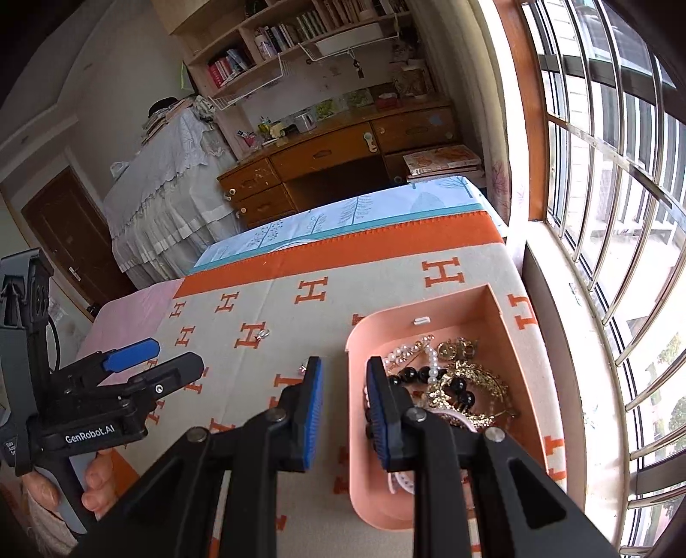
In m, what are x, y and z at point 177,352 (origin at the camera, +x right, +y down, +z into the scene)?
(-0.293, 0.100, 0.387)

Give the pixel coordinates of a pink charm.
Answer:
[304, 366]

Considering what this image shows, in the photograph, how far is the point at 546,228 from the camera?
2.320 ft

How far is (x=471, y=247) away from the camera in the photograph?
30.2 cm

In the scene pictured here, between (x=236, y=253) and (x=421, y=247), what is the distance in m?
0.404

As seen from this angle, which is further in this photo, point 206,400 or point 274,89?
point 274,89

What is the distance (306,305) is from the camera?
34.2 cm

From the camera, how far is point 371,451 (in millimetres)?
186

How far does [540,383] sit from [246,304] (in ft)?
1.313

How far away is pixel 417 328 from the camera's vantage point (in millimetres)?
242

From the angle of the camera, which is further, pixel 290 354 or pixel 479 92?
pixel 479 92

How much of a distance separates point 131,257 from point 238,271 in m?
2.005

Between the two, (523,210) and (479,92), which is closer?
(479,92)

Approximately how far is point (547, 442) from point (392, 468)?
173mm

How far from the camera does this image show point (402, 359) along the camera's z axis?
0.235 m

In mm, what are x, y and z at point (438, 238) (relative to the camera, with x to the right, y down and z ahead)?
(128, -77, 335)

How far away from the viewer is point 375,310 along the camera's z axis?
294 millimetres

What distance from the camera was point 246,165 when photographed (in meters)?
1.105
